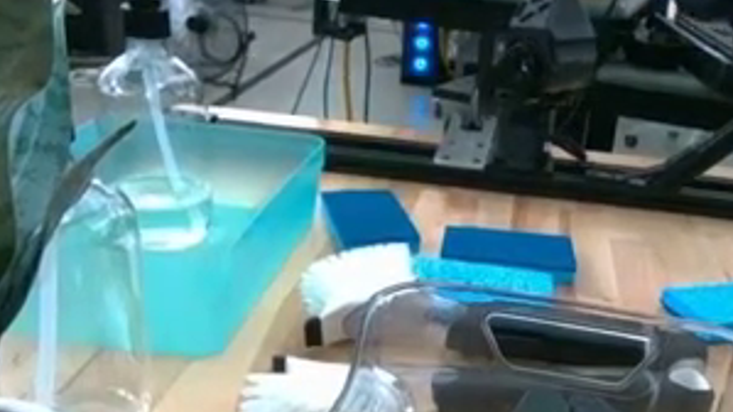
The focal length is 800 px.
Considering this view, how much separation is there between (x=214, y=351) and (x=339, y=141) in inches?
14.85

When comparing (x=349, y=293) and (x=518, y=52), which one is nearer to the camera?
(x=349, y=293)

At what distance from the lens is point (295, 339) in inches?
20.53

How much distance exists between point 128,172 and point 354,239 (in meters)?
0.171

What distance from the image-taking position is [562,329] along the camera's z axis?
0.354 m

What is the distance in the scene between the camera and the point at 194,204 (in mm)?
552

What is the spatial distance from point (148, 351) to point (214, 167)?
187 millimetres

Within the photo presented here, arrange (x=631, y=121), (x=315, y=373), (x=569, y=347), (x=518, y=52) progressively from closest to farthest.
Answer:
(x=569, y=347) < (x=315, y=373) < (x=518, y=52) < (x=631, y=121)

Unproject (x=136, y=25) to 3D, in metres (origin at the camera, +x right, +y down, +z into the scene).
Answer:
(-0.143, -0.113, 0.550)

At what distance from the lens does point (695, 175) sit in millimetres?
737

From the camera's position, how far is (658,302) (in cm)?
57.0

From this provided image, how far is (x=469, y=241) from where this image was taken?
63.9cm

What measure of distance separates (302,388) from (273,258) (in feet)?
0.462

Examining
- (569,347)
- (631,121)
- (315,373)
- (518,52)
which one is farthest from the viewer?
(631,121)

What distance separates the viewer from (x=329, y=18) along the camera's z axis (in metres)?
1.172

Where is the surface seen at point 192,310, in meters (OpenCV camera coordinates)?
(-0.102, 0.063, 0.494)

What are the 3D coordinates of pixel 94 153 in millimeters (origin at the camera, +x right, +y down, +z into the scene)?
(-83, -15, 269)

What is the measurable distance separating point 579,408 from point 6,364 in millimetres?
469

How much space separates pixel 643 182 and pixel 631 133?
280 millimetres

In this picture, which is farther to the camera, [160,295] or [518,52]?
[518,52]

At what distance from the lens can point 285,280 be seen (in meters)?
0.589

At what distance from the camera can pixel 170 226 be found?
547mm

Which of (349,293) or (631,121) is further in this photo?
(631,121)
